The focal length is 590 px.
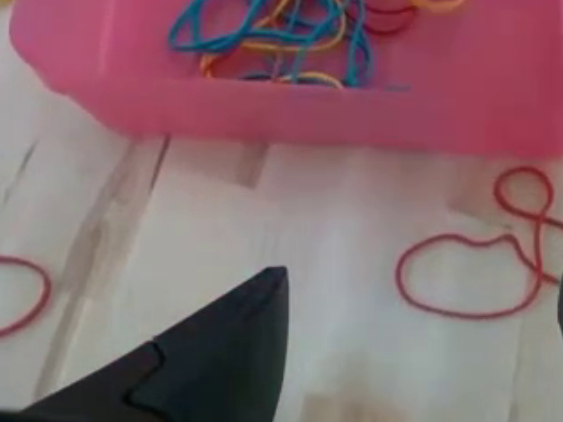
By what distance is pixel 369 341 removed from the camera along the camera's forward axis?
0.823 feet

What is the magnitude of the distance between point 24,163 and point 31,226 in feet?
0.096

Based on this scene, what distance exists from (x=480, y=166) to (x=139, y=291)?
6.49 inches

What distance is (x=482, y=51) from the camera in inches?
11.43

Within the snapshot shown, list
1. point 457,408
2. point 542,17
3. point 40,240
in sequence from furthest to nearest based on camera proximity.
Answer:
point 542,17 → point 40,240 → point 457,408

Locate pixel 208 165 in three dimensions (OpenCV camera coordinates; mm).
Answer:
(-32, -21, 274)

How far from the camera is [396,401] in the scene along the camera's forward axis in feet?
0.799

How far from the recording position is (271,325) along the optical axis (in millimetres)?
92

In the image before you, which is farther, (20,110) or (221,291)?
(20,110)

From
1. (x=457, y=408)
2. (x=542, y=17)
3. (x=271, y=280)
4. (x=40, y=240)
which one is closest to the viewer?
(x=271, y=280)

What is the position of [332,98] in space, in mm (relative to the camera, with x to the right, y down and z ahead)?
(20, -42, 218)

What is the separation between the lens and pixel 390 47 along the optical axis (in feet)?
0.953

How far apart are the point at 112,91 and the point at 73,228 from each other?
2.72 inches

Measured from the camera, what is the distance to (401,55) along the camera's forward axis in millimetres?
290

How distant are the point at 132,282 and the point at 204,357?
0.194m

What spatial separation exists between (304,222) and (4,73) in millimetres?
154

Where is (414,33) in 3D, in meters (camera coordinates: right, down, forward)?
(0.069, -0.092, 0.293)

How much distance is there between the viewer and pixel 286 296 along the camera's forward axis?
102 millimetres

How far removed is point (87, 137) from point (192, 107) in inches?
2.57

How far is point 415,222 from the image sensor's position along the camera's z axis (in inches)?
10.45

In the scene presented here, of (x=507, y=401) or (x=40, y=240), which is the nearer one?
(x=507, y=401)

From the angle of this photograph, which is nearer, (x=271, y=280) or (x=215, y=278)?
(x=271, y=280)

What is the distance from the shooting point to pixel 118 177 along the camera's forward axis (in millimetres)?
273
